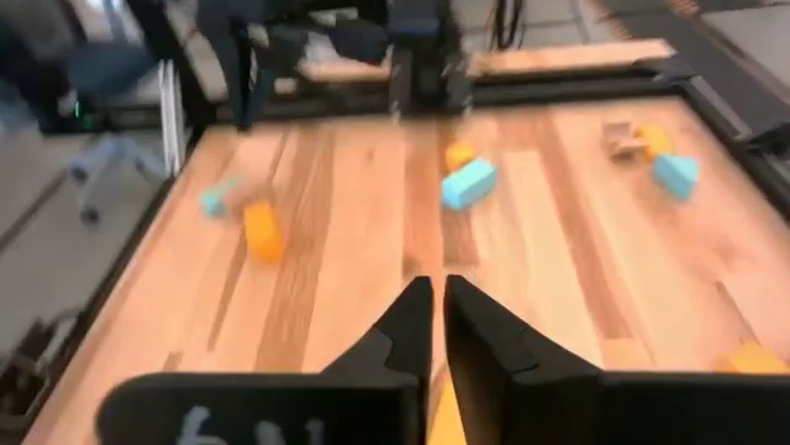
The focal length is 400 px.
lateral delta fingertips to the small orange-tan block at 753,359
I need it in inches. Return JSON. Count left as positive.
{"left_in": -10}

If the gripper were to line up with the small orange block at 262,230, would it shift left or right? Return JSON.
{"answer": "left"}

How far past the fingertips, in the pointing direction, is the cyan block at 467,184? I need it in inches. Return JSON.
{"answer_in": 14}

Looking at this frame, should the TCP go left to align with the cyan block at 467,184? Return JSON.
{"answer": false}

How far does the hand have to reach forward to get level with the small orange block at 262,230? I need it in inches. Return JSON.
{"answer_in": 12}

Give me the range from the camera to the small orange-tan block at 753,359. I need it in inches. Return JSON.
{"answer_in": 12}

